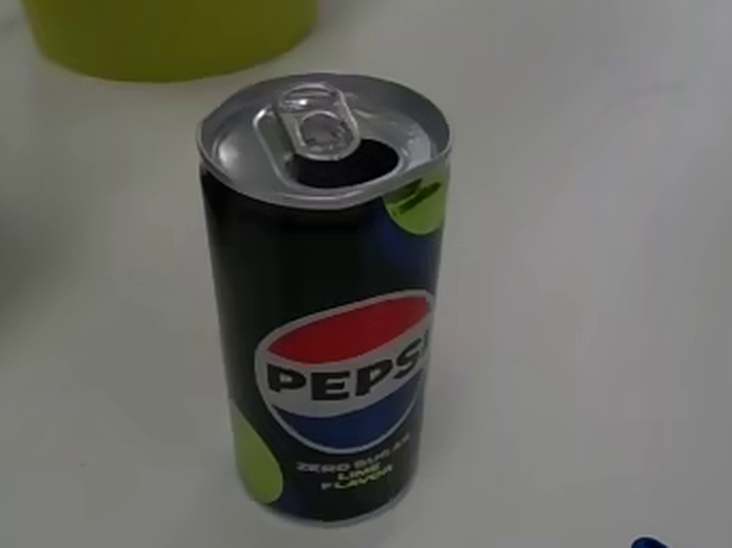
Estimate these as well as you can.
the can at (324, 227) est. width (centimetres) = 4.7
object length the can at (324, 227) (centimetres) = 11.1
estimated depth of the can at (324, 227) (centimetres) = 16.0
